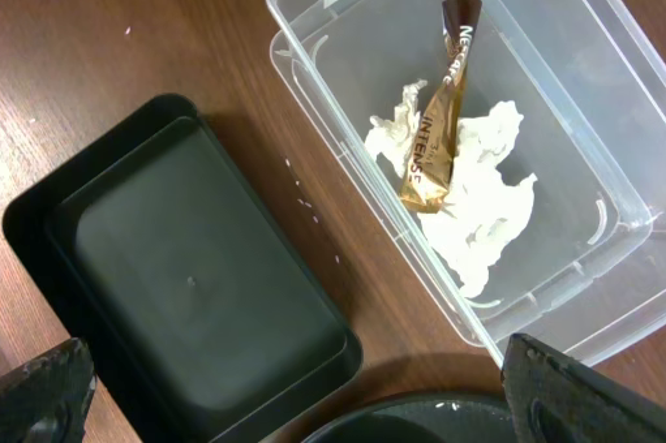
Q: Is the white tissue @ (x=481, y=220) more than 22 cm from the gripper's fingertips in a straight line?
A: Yes.
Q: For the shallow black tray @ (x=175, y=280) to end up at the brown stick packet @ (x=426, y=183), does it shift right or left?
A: Right.
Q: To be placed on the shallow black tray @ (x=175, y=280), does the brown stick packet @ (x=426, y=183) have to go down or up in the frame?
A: Down.
